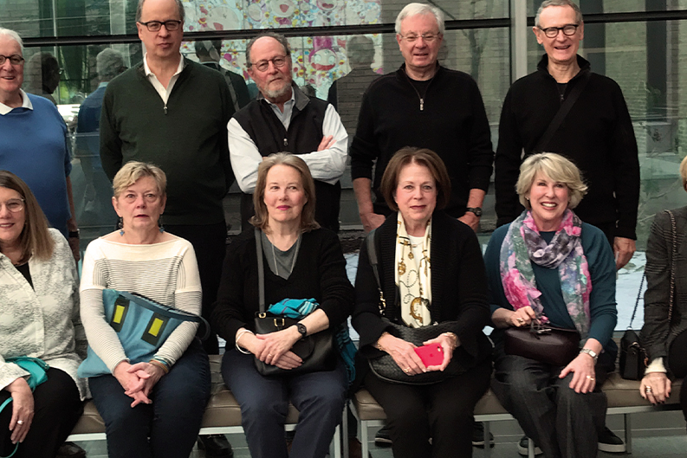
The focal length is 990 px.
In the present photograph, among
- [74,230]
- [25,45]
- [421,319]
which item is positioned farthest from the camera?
[25,45]

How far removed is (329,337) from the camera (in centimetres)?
369

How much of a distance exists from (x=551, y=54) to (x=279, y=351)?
1735 millimetres

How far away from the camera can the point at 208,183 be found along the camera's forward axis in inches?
167

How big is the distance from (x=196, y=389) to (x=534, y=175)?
4.93 feet

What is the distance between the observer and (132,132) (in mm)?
4260

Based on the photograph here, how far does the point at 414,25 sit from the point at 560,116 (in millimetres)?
718

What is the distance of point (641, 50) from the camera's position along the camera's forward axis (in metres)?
5.66

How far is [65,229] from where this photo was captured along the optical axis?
14.1ft

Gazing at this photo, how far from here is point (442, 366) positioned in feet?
11.6

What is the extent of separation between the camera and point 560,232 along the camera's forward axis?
3.78m

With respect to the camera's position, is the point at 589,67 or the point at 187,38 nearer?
the point at 589,67

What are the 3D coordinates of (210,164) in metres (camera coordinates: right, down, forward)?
(-0.57, -0.28, 4.25)

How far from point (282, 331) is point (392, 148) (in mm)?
1060

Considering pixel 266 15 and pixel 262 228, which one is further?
pixel 266 15

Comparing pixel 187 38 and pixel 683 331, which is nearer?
pixel 683 331

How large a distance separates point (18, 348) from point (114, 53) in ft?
7.54

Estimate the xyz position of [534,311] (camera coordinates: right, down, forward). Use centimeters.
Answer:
(72, 31, 376)

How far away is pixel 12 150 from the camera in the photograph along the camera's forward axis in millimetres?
4070

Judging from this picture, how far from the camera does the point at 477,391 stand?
3.62 m

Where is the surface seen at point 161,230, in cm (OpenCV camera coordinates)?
(-73, 1, 391)

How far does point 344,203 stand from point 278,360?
1.97m

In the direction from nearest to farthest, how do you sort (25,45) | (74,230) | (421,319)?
(421,319)
(74,230)
(25,45)
